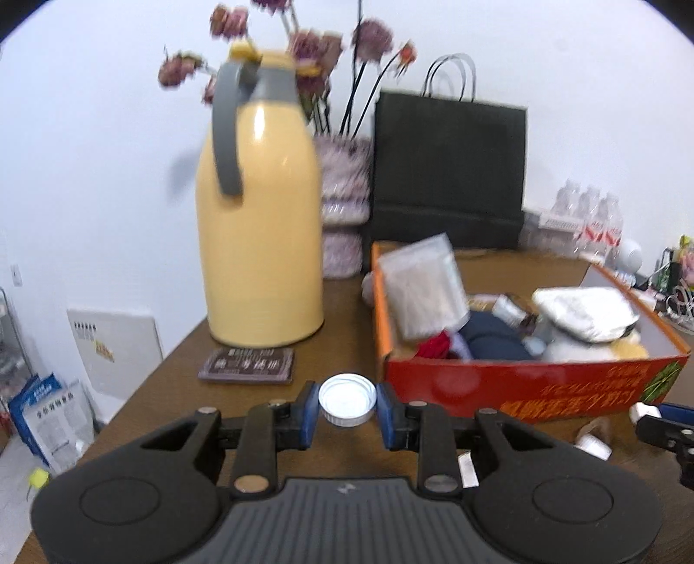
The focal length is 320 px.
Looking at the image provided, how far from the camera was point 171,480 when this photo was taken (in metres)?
0.055

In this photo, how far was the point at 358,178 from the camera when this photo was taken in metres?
0.481

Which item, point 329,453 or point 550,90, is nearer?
point 329,453

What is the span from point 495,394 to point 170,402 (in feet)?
0.853

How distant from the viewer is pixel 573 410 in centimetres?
21.0

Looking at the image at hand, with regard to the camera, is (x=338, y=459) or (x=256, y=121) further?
(x=256, y=121)

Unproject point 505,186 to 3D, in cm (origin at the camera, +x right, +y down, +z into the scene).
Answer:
(25.8, -20.8, 45.2)

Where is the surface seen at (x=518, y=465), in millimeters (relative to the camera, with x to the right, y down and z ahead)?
(40, 35, 61)

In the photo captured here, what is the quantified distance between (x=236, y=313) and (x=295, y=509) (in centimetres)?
28.4

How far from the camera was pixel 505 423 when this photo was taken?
88 mm

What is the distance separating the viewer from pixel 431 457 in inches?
2.82

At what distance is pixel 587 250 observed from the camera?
20.90 inches

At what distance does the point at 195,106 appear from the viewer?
53.0 cm

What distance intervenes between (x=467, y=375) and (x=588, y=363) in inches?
3.87

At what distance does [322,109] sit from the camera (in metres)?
0.437

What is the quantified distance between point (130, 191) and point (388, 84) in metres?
0.635

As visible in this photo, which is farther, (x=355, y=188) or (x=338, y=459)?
(x=355, y=188)
